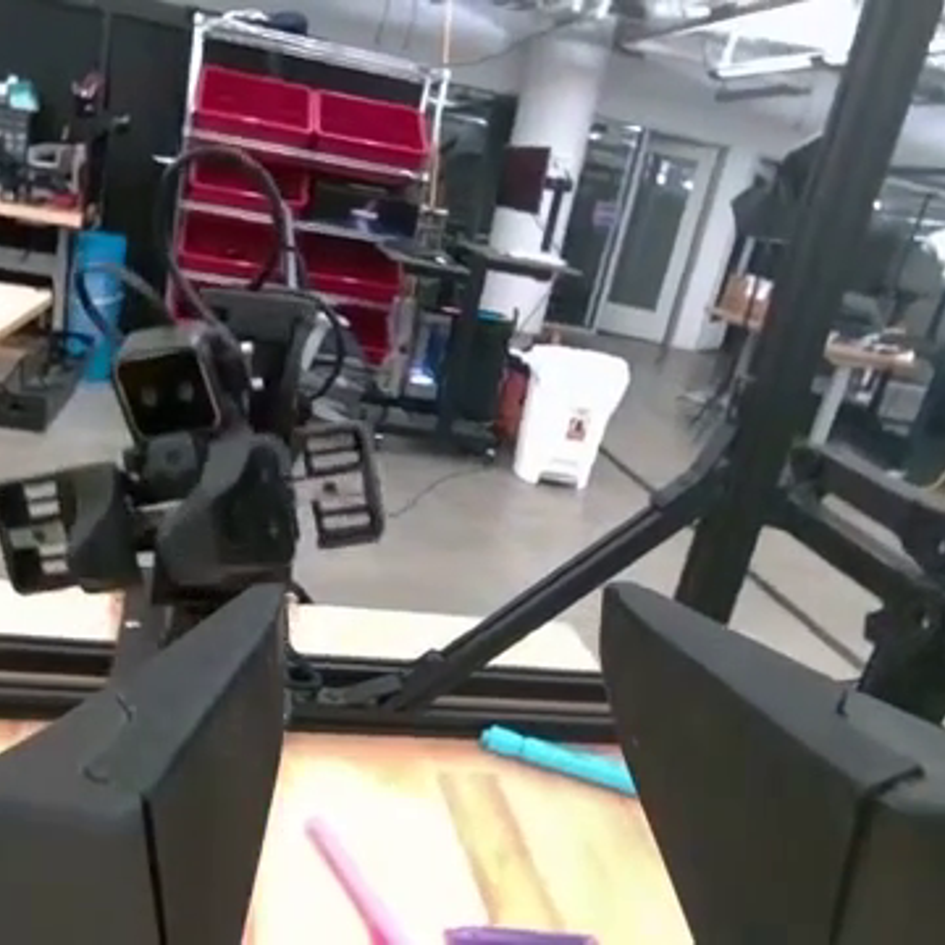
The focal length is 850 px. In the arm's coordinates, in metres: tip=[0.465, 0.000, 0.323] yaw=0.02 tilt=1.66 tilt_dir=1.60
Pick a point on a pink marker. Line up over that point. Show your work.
Pink marker: pixel (363, 904)
Spot straight below the gripper: below the image
Gap right in the image ≈ 0.035 m
Gap up in the image ≈ 0.294 m
Image right, in the arm's axes = (cos(yaw), sin(yaw)) = (cos(0.02), sin(0.02)) = (1.000, 0.020)
Image up, in the arm's axes = (-sin(yaw), cos(yaw)) = (-0.020, 1.000)
Move = gap right × image right + gap up × image up = 0.035 × (1.000, 0.020) + 0.294 × (-0.020, 1.000) = (0.029, 0.295) m
Goal = tip + move = (0.465, 0.000) + (0.029, 0.295) = (0.494, 0.295) m
Distance to move = √(0.029² + 0.295²) = 0.296 m
Lined up before moving (within 0.02 m)? 0.296 ≥ 0.02, so no
